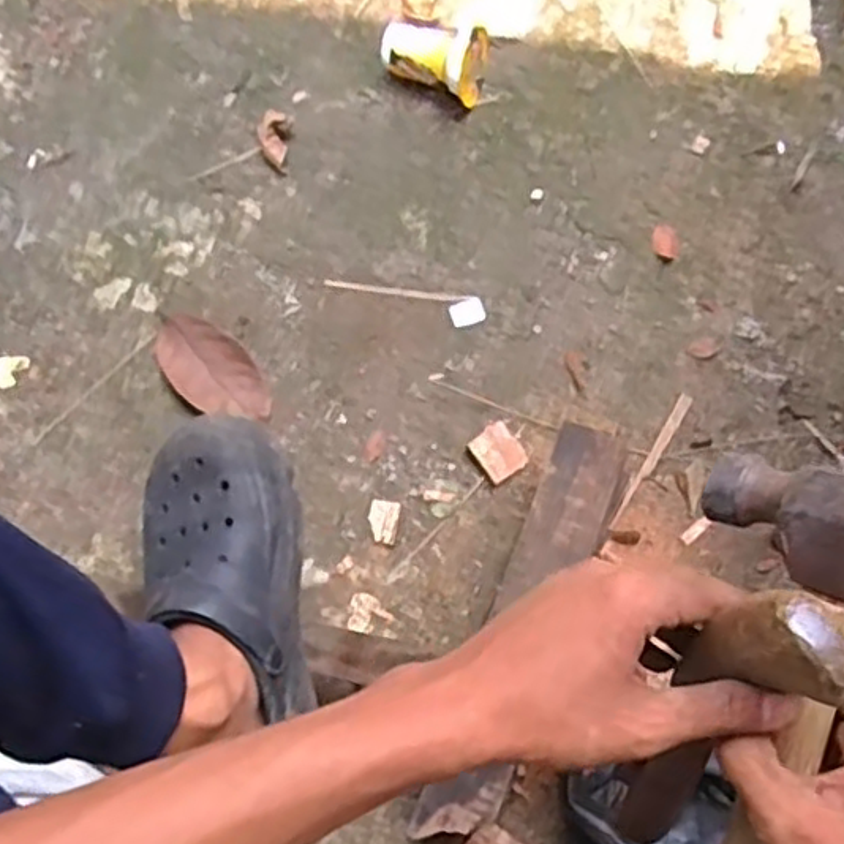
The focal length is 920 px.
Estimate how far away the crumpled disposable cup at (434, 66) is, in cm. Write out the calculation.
Edge pixels: (380, 54), (488, 54)
Physical size ≈ 10.7 cm
Size in pixels = 488 - 380 = 108 px
Distance from the camera = focal length · physical size / size in pixels = 920 · 10.7 / 108 = 91.1 cm
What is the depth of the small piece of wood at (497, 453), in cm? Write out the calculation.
Edge pixels: (482, 430), (516, 475)
Physical size ≈ 5.3 cm
Size in pixels = √((516 - 482)² + (475 - 430)²) = 56 px
Distance from the camera = focal length · physical size / size in pixels = 920 · 5.3 / 56 = 87.1 cm
